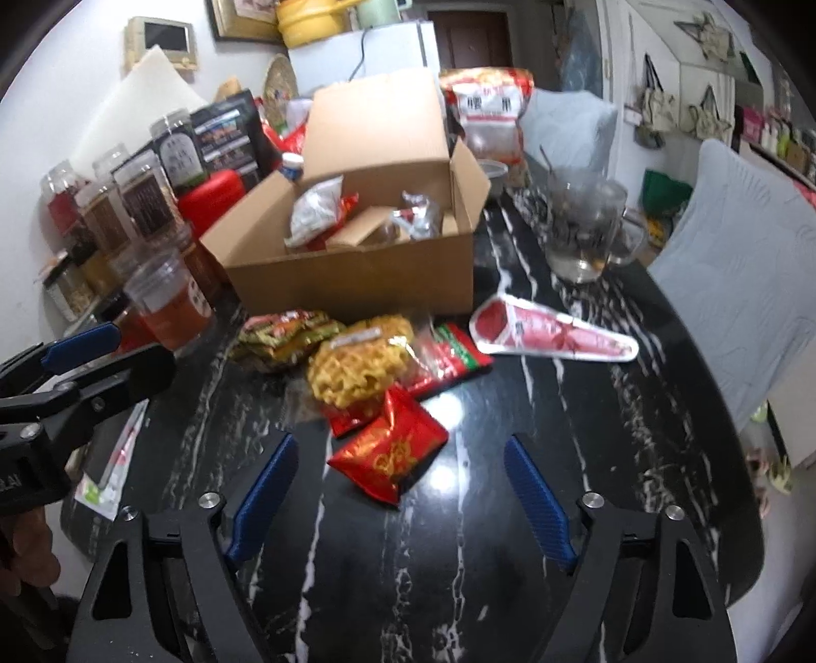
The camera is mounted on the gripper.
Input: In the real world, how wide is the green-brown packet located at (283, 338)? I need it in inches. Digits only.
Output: 1.8
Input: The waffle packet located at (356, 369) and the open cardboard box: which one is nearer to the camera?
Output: waffle packet
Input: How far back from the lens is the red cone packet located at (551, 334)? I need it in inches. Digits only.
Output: 9.8
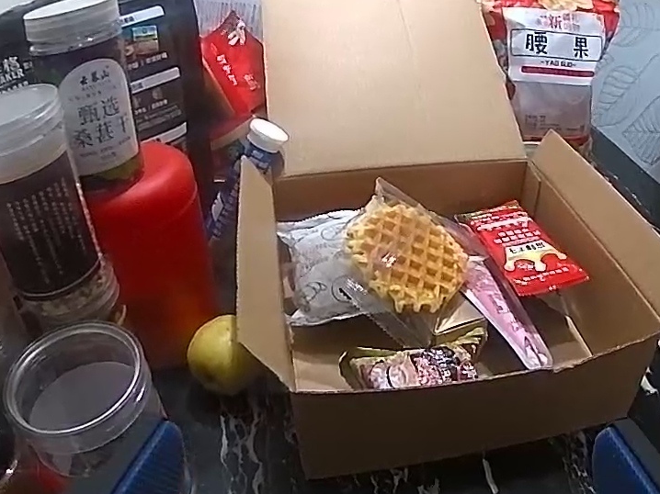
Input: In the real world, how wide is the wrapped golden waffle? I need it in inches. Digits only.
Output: 3.6
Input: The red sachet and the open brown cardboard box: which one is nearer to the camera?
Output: open brown cardboard box
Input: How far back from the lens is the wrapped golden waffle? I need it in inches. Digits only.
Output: 15.5
